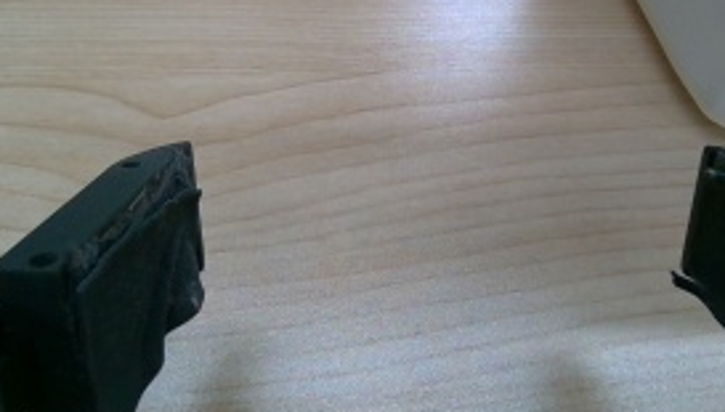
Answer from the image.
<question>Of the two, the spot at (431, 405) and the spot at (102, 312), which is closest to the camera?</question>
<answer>the spot at (102, 312)</answer>
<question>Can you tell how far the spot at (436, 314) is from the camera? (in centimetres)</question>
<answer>roughly 12.0 centimeters</answer>
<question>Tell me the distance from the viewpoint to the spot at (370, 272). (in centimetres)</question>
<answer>roughly 12.5 centimeters</answer>
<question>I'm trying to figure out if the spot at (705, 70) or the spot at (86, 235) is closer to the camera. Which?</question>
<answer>the spot at (86, 235)</answer>
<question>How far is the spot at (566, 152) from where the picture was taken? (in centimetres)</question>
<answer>roughly 14.6 centimeters</answer>
